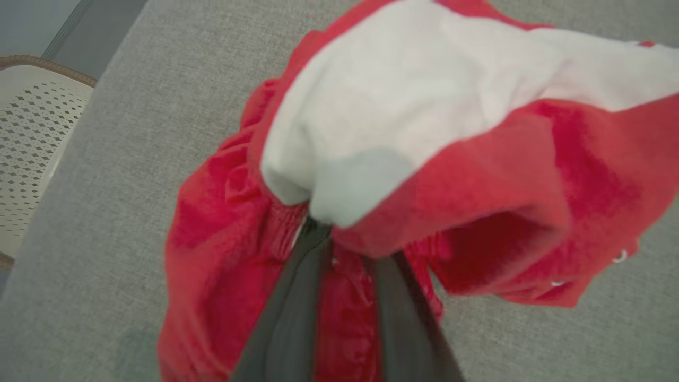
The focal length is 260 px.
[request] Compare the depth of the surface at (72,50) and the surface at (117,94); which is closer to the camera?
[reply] The surface at (117,94) is the nearer one.
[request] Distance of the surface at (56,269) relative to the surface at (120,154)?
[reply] roughly 5.7 cm
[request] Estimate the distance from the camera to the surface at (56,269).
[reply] 10.7 cm or so.
